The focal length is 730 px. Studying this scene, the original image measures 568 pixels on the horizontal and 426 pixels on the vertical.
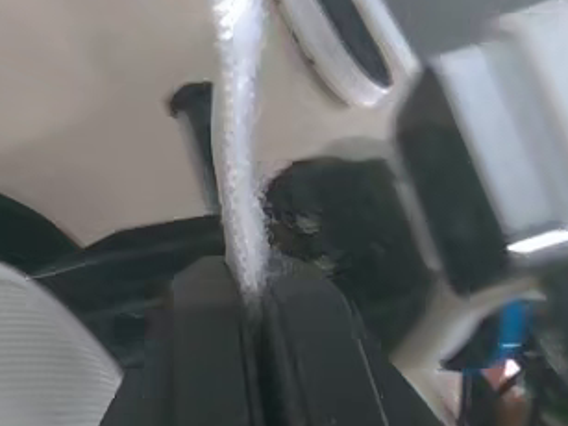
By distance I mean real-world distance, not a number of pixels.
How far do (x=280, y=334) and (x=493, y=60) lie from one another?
77 millimetres

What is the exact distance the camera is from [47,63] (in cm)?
24.3

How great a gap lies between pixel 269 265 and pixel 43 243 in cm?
10.9

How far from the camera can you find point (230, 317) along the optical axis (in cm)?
7.3

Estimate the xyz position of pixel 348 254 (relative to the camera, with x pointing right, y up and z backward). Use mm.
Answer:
(13, -9, -154)

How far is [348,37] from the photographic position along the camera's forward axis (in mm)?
480

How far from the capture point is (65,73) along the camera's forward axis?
24.9cm

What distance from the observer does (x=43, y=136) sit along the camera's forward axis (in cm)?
22.5

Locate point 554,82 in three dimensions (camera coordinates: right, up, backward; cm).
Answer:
(4.2, 2.0, -12.2)

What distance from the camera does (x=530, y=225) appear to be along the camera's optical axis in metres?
0.121

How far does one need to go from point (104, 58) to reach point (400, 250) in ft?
0.549

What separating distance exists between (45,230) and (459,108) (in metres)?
0.106

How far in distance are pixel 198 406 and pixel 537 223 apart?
77 mm

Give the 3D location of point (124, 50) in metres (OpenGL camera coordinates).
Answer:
(-0.064, 0.065, -0.290)

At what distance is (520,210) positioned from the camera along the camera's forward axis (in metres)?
0.122

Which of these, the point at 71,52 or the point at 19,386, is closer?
the point at 19,386

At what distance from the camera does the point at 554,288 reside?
0.441ft

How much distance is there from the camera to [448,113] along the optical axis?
0.432 ft
